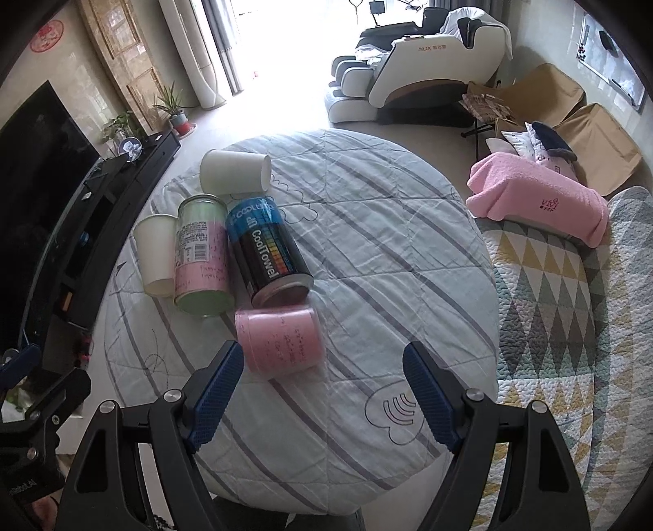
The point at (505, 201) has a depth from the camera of 0.581 m.
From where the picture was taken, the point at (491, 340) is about 0.230 m away.
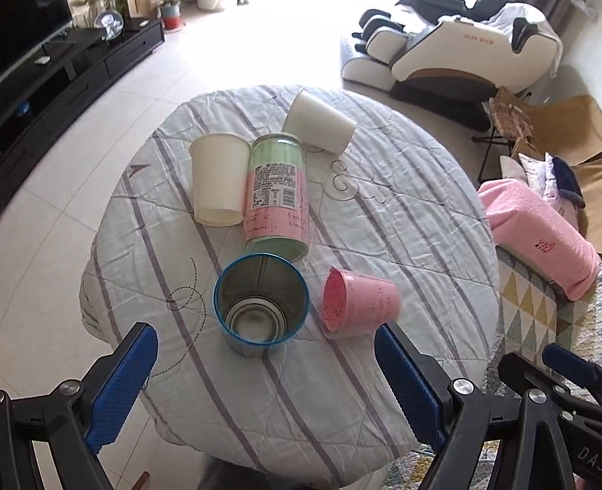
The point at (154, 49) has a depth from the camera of 1.531 m.
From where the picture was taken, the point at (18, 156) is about 0.869 m away.
